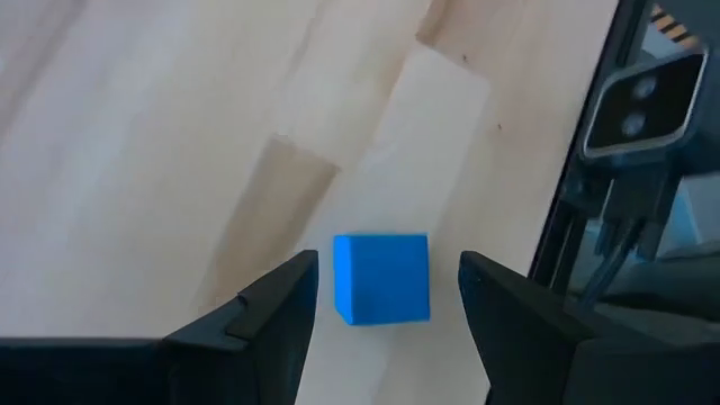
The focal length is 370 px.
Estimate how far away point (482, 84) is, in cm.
17.1
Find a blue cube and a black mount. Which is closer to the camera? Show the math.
Blue cube: pixel (383, 279), depth ≈ 12.0 cm
Black mount: pixel (646, 96), depth ≈ 14.4 cm
Compare the depths: 12.0 < 14.4
Answer: blue cube
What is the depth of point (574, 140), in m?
0.181
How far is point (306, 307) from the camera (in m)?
0.091
